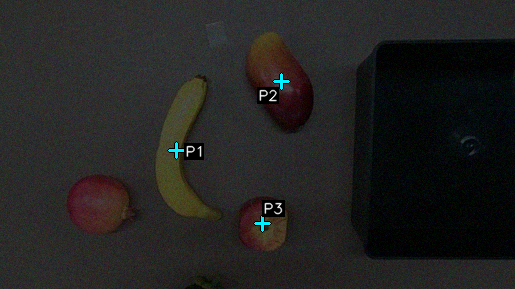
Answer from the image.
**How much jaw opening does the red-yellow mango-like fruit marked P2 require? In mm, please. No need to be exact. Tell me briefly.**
61 millimeters, roughly.

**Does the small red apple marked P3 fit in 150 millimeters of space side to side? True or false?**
true

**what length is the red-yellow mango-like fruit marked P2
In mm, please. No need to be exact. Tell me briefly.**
Roughly 117 millimeters at its longest.

